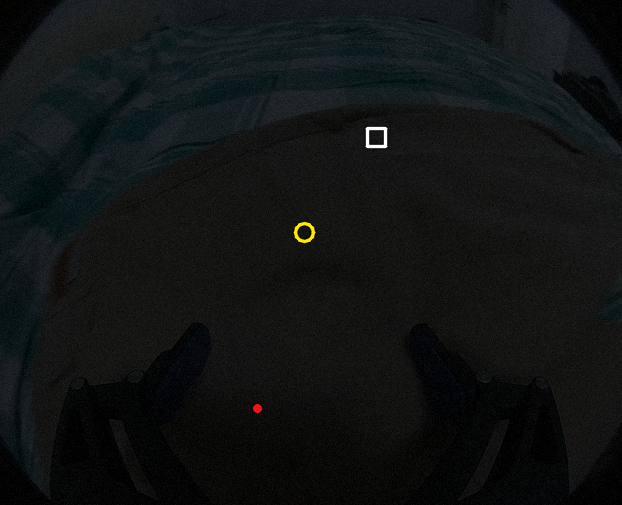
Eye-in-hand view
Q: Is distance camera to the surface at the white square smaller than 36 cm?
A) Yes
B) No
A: A
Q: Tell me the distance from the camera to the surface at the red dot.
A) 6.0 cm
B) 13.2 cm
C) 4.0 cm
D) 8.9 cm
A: D
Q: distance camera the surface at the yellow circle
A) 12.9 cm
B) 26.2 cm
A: A
